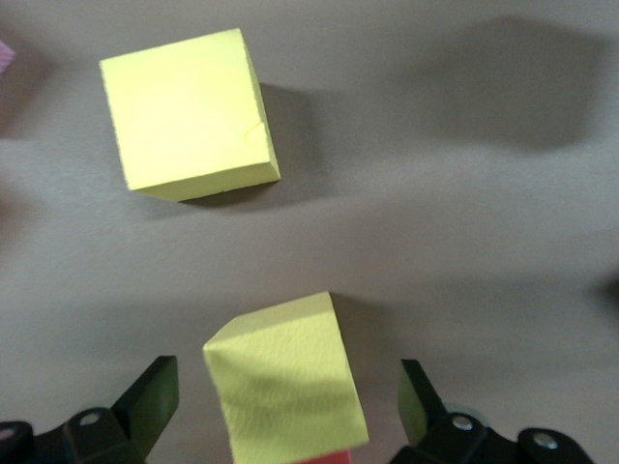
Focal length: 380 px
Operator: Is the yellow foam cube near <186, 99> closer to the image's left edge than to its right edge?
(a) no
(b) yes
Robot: b
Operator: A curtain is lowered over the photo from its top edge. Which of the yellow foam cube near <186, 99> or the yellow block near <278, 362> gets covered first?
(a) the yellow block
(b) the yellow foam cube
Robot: b
